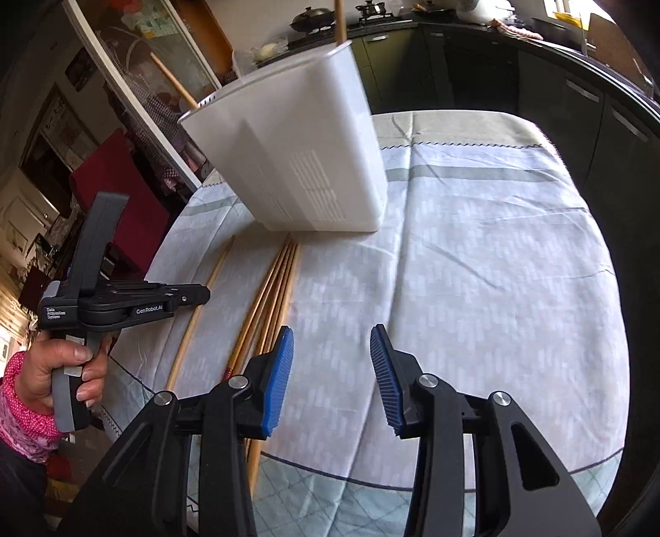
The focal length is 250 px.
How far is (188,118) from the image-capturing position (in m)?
0.150

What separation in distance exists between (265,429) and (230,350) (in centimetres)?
17.1

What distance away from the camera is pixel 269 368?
87 mm

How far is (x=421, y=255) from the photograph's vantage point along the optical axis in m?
0.199

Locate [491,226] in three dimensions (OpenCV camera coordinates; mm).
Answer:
(143, -41, 188)

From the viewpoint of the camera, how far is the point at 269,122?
144mm

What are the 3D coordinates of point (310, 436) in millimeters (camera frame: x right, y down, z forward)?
(-12, 115, 152)

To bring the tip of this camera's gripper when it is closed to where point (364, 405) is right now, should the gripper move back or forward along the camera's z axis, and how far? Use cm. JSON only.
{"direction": "forward", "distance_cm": 2.5}

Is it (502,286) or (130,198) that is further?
(130,198)

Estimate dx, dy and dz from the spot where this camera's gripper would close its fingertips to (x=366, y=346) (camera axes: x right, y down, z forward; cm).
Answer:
(2.7, 1.7, 4.7)

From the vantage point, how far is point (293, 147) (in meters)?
0.161

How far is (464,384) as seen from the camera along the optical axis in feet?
0.450

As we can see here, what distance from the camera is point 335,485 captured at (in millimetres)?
127

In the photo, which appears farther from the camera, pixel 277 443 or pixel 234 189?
pixel 234 189

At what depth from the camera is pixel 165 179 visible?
1.087 meters

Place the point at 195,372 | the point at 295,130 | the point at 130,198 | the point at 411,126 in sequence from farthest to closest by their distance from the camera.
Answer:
the point at 130,198, the point at 411,126, the point at 195,372, the point at 295,130

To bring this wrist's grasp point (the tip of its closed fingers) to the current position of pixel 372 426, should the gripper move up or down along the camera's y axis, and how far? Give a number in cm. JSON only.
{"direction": "down", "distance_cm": 6.5}

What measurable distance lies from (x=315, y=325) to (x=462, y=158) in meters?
0.244

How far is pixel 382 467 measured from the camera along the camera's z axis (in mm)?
125

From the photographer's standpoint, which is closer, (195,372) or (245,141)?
(245,141)

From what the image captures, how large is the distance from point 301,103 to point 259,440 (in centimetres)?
23.5

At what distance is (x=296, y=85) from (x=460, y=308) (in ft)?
0.595

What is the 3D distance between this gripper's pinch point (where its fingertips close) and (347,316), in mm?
66

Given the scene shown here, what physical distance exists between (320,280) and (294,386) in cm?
9.3

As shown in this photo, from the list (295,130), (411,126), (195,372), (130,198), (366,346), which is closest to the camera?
(295,130)

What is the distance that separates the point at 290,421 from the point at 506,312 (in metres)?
0.177

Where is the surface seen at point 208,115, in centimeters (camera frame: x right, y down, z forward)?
(-8.8, -11.5, 14.6)
